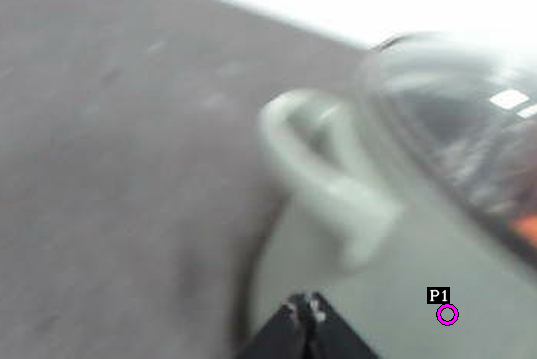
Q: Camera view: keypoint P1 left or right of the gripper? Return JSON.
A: {"value": "right"}
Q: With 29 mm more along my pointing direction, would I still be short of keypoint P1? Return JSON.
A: {"value": true}
